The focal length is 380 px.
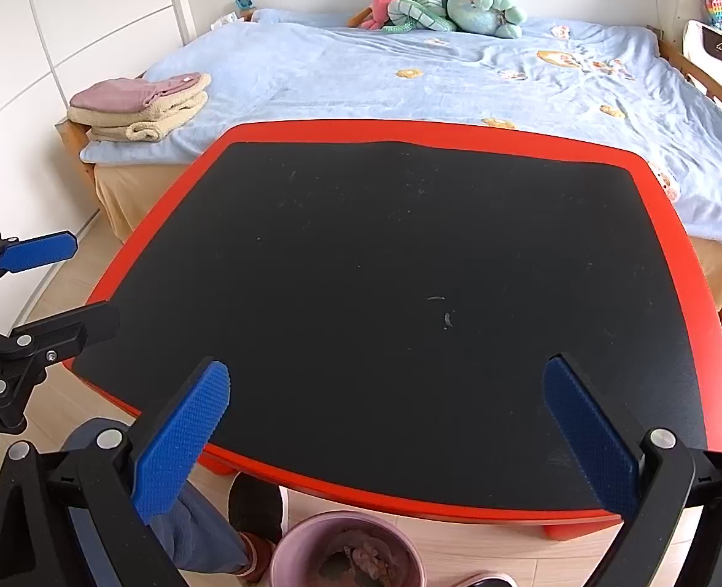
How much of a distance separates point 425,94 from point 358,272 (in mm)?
580

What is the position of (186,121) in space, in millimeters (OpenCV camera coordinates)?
(-444, -416, 801)

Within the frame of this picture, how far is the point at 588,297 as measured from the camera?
31.2cm

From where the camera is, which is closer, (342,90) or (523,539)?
(523,539)

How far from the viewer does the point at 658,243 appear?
13.10 inches

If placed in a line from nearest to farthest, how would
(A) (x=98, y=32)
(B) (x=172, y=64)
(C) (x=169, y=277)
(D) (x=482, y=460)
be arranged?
(D) (x=482, y=460) → (C) (x=169, y=277) → (B) (x=172, y=64) → (A) (x=98, y=32)

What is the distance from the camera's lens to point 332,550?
56.4 centimetres

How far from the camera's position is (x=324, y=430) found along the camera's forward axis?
277 mm

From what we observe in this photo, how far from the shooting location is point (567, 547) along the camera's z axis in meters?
0.507

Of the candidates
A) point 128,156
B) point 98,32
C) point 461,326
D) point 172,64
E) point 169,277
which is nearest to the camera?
point 461,326

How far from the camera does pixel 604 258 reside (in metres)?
0.335

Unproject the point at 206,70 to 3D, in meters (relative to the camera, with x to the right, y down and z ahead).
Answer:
(-0.460, -0.627, 0.884)

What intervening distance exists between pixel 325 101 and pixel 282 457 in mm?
751

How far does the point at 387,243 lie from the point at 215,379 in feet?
0.994

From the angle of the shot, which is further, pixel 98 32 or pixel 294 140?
pixel 98 32

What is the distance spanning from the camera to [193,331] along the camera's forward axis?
0.348 metres

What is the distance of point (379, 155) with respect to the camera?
1.614ft

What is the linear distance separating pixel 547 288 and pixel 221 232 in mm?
369

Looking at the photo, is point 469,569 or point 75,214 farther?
point 75,214

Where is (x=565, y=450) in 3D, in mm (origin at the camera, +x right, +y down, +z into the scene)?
(149, 122, 235)

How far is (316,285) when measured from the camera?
1.203 ft

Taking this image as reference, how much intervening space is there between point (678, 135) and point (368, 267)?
0.821 meters

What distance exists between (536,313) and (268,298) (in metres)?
0.253
